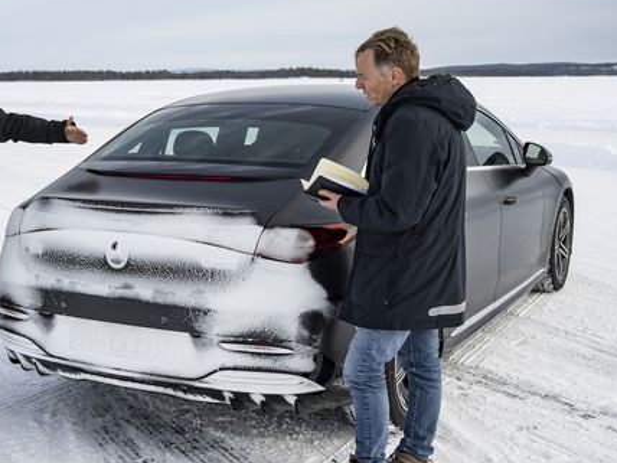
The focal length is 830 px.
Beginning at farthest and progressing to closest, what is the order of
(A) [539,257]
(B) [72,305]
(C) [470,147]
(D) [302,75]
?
(D) [302,75] > (A) [539,257] > (C) [470,147] > (B) [72,305]

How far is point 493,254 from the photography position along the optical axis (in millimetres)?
4391

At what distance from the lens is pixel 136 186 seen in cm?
338

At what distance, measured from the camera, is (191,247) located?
10.1 ft

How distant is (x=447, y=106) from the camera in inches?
109

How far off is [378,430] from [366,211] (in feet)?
2.74

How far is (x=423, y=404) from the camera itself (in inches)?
124

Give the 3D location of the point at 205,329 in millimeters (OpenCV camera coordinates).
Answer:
(-380, 362, 3062)

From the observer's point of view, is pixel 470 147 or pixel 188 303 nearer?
pixel 188 303

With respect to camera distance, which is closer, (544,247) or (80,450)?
(80,450)

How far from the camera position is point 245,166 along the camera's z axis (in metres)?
3.54

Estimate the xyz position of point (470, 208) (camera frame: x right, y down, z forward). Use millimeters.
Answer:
(787, -112, 4073)

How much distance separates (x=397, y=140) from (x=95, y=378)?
1560 millimetres

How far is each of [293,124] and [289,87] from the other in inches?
30.3

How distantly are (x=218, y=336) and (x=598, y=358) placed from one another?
2.49 metres

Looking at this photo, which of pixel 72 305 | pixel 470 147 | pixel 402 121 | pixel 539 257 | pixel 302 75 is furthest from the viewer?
pixel 302 75

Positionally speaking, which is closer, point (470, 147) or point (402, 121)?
point (402, 121)

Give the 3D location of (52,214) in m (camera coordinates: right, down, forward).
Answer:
(-1.05, -0.07, 3.40)

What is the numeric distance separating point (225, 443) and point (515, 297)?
2.19m

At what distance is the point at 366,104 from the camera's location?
399 cm

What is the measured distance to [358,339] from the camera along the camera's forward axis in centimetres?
296

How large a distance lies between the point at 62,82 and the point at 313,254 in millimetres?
67569

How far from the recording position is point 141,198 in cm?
325
